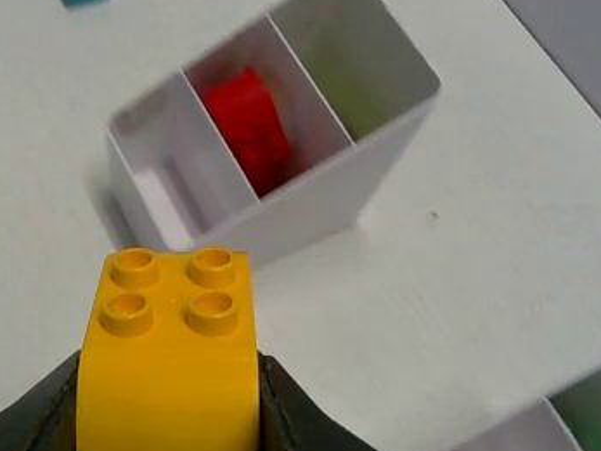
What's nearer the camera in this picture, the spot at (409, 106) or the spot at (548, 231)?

spot at (409, 106)

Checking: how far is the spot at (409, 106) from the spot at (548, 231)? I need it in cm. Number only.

17.7

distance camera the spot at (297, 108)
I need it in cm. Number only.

38.1

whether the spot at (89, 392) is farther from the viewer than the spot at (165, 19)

No.

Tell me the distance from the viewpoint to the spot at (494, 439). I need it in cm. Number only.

31.9

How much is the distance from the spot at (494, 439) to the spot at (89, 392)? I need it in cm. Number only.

25.2

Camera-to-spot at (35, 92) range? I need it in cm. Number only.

45.9

